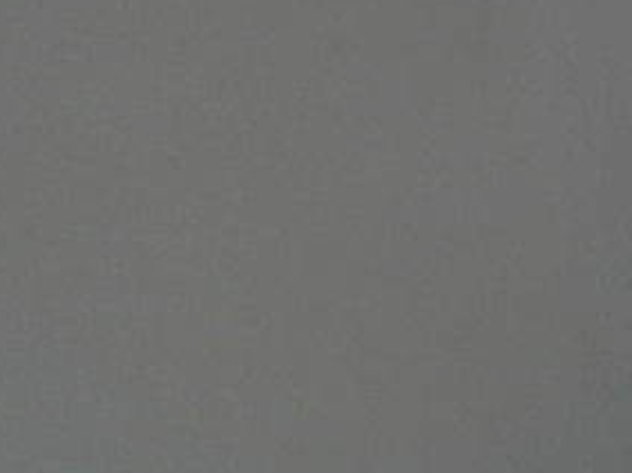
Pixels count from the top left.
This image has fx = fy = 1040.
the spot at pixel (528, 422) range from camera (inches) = 12.6
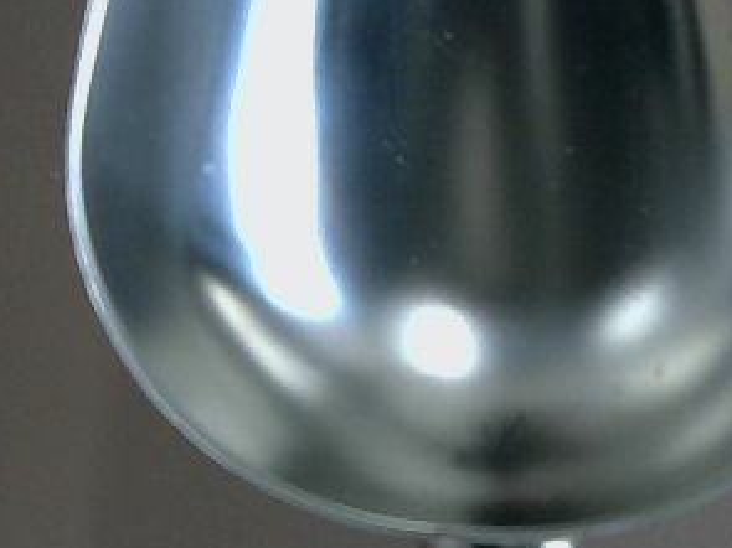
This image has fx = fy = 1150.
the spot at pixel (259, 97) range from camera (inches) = 5.7
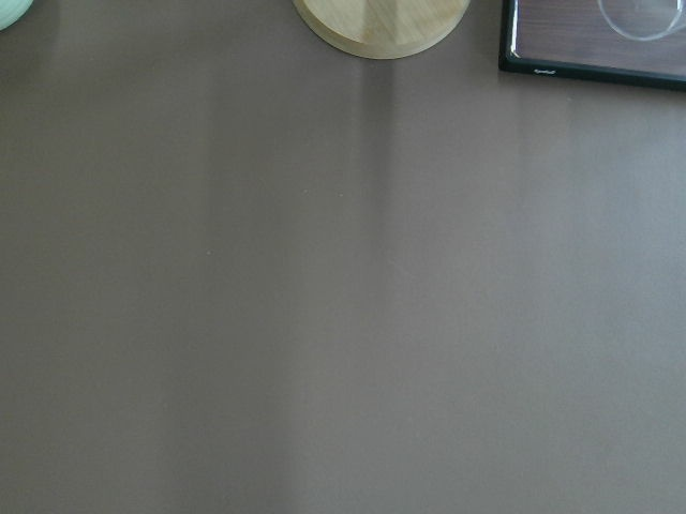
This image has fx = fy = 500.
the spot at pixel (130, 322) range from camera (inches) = 14.6
